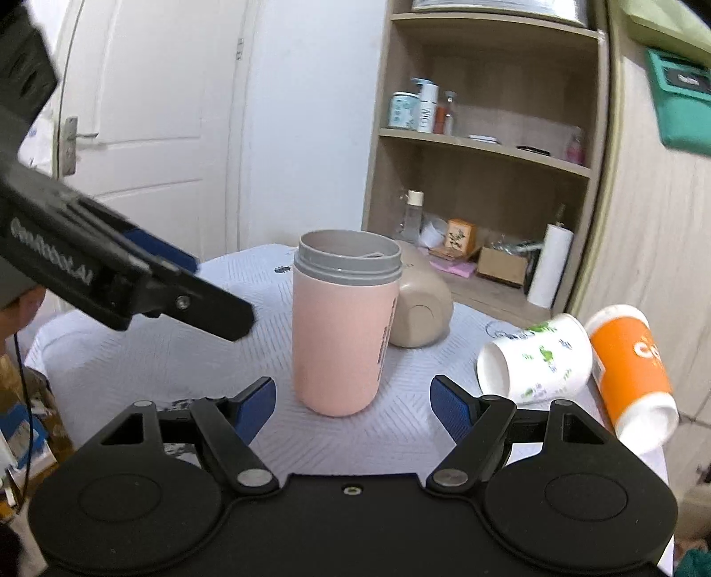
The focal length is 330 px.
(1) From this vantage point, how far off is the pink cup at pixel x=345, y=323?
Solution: approximately 17.5 centimetres
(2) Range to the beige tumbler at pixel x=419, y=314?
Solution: approximately 27.8 centimetres
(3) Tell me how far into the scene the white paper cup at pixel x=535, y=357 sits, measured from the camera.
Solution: approximately 21.5 centimetres
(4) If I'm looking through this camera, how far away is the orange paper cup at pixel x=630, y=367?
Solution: approximately 20.3 centimetres
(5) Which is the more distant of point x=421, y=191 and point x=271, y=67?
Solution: point x=271, y=67
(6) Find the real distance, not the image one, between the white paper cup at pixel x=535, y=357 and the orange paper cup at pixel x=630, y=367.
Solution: approximately 10.4 centimetres
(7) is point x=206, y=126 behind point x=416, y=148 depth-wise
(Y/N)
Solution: Y
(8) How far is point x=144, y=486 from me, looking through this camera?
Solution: approximately 4.7 centimetres
